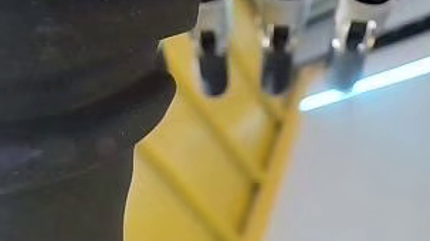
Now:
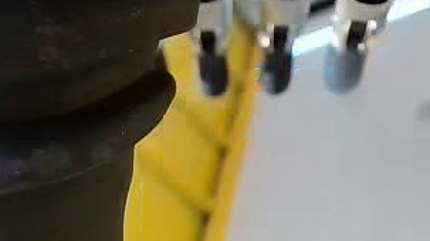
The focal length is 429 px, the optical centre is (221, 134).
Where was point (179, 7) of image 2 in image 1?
on the gripper
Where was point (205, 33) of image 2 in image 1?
on the gripper
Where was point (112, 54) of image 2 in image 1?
on the gripper
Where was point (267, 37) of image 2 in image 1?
on the gripper
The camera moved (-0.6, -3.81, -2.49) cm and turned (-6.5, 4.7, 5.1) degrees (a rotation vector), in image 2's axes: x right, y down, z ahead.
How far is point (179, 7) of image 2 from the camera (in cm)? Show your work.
In image 1: it moves with the camera, so can't triangulate
Depth by eye ≈ 7.2 cm
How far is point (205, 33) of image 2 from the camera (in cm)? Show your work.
In image 1: it moves with the camera, so can't triangulate
Depth by eye ≈ 16.9 cm
